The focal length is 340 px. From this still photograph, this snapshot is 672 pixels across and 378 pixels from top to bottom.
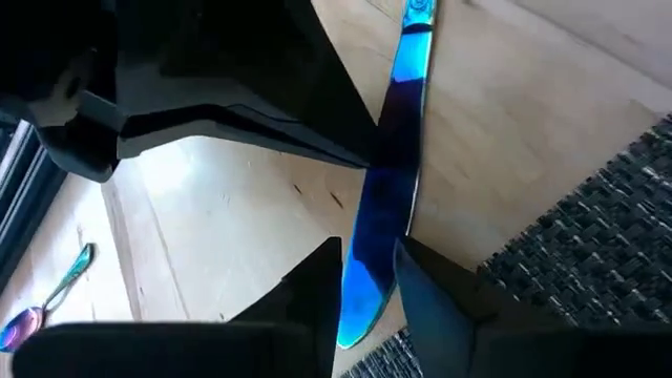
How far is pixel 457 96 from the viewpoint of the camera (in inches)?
4.20

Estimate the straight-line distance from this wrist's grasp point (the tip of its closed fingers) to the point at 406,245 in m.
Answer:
0.015

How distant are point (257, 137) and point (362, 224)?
0.045m

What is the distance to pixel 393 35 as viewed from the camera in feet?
0.418

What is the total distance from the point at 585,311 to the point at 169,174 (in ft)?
0.650

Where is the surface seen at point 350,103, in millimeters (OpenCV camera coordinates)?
(4, -28, 108)

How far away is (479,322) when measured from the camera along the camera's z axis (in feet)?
0.191

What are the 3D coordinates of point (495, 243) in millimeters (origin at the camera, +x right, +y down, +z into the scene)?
(42, 14, 92)

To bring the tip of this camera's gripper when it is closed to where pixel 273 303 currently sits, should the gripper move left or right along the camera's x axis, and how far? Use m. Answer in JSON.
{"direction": "left", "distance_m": 0.022}

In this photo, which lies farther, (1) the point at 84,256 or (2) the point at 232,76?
(1) the point at 84,256

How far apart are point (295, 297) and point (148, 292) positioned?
158 mm

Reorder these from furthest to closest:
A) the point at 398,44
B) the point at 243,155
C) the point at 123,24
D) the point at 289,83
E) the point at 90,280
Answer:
the point at 90,280, the point at 243,155, the point at 398,44, the point at 289,83, the point at 123,24

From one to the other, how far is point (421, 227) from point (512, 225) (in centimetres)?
2.6

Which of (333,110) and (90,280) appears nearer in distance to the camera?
(333,110)

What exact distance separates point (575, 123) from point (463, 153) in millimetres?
29

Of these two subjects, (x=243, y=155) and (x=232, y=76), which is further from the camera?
(x=243, y=155)

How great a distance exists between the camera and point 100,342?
35mm

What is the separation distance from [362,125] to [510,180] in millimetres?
48

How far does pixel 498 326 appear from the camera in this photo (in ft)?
0.184

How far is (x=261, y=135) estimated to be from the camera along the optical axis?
3.78 inches

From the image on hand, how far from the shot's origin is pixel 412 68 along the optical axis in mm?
118

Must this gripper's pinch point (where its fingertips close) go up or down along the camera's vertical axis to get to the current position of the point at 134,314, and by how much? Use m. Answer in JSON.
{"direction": "down", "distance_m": 0.050}

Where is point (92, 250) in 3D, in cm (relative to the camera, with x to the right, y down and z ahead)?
(-17.8, 4.2, 24.4)

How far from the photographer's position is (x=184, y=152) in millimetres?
194

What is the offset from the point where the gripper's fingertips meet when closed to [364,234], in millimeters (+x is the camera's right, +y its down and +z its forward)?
(-1, -5, 5)

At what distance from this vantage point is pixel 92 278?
235 mm

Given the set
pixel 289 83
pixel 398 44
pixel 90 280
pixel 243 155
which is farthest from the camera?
pixel 90 280
